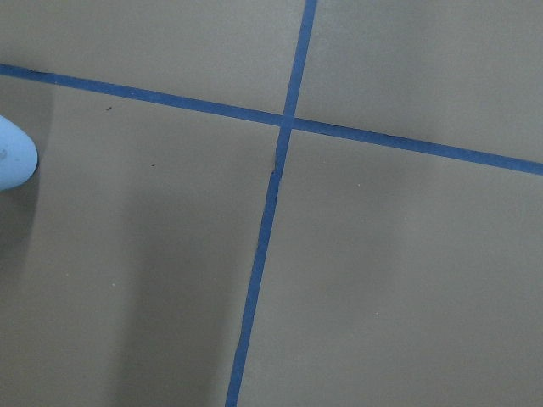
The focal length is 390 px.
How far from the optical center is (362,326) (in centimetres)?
34.5

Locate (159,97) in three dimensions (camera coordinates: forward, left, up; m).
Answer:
(0.352, 0.101, 0.094)

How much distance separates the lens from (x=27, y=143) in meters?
0.332

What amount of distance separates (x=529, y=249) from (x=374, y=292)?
0.140 m

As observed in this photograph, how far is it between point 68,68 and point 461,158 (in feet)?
1.187

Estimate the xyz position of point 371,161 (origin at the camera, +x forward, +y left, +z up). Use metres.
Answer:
(0.347, -0.087, 0.036)

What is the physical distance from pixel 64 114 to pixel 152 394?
0.867ft

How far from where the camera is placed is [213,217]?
35.0cm

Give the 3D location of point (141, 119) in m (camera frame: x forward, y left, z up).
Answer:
(0.353, 0.118, 0.074)

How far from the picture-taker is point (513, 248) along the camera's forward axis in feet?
1.123

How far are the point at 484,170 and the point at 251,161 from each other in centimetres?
20.5

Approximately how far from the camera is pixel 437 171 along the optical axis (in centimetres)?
34.5

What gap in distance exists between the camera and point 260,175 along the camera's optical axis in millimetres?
349

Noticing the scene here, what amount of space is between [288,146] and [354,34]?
0.115m

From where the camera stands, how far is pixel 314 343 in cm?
34.5

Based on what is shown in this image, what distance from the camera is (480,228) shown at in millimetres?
343

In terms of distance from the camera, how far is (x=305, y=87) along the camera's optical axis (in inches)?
13.76

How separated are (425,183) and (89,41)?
32.8 cm
